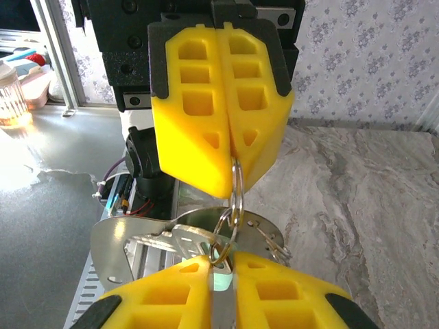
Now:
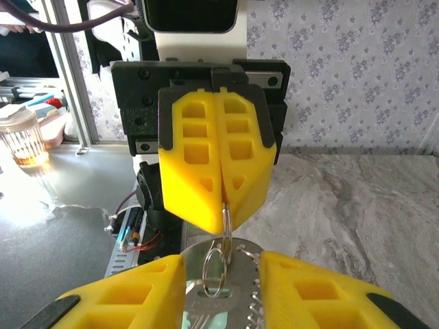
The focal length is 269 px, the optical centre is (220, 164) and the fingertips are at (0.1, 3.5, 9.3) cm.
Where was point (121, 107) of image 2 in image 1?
[104, 51]
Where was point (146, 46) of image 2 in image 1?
out of view
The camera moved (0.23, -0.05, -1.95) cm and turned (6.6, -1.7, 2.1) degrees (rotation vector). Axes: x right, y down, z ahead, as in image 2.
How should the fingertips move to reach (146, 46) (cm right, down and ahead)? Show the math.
Same point in image 1: out of view, so can't triangulate
Estimated depth ≈ 25.3 cm
Right of the camera = (x − centre x) × depth / focal length = (146 − 220) × 25.3 / 269 = -7.0 cm
Down from the camera = (y − centre y) × depth / focal length = (46 − 164) × 25.3 / 269 = -11.1 cm
From the fingertips = (right, down, depth) − fingertips = (-7.0, -11.1, 25.3) − (0.1, 3.5, 9.3) = (-7.1, -14.6, 16.0) cm
Between the fingers? no
